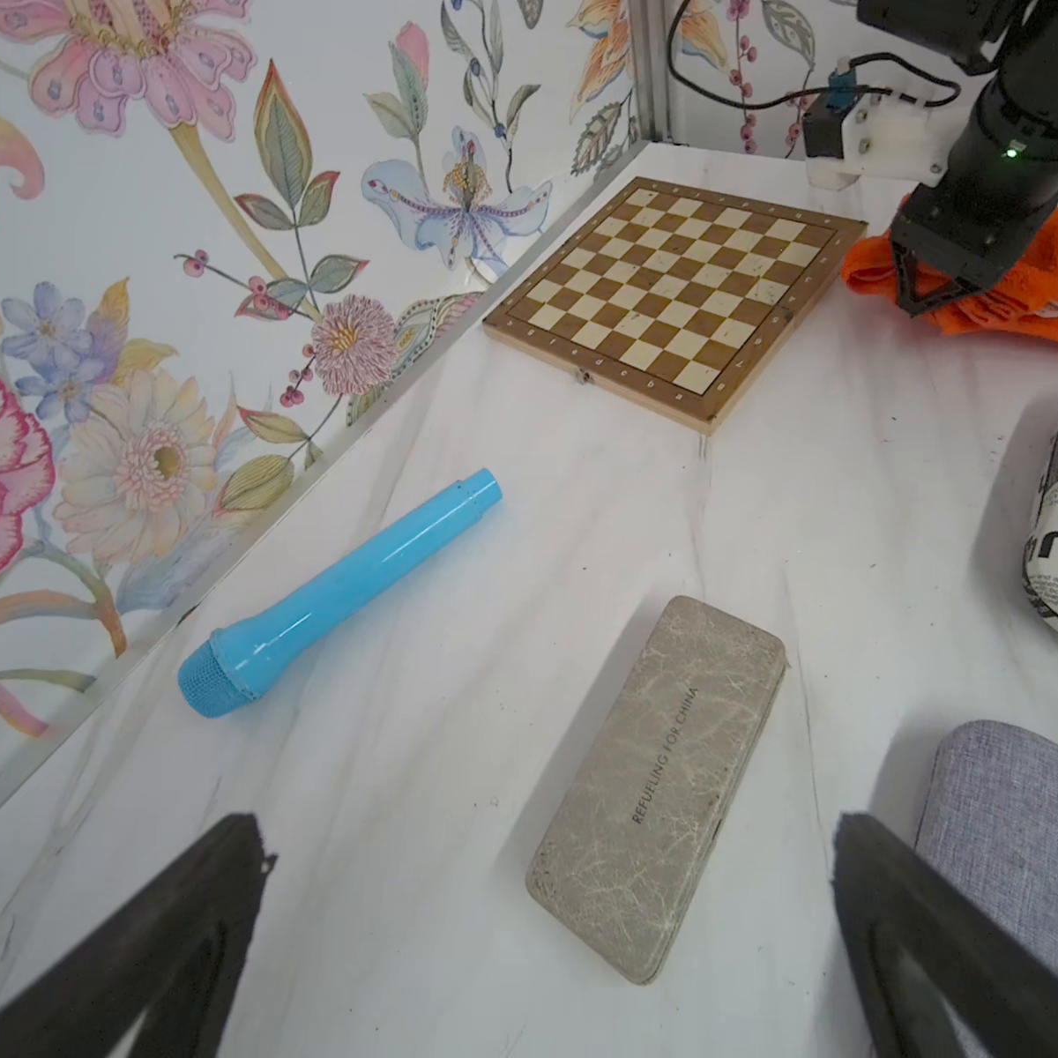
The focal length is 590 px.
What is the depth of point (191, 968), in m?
0.078
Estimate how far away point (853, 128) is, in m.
0.354
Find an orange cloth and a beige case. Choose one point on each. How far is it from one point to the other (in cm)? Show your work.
Orange cloth: pixel (1053, 299), depth ≈ 38.5 cm
Beige case: pixel (629, 839), depth ≈ 27.0 cm
Difference across the image ≈ 39.7 cm
Depth difference = 38.5 - 27.0 = 11.5 cm
Total distance = √(difference across the image² + depth difference²) = √(39.7² + 11.5²) = 41.3 cm
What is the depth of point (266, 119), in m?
0.424
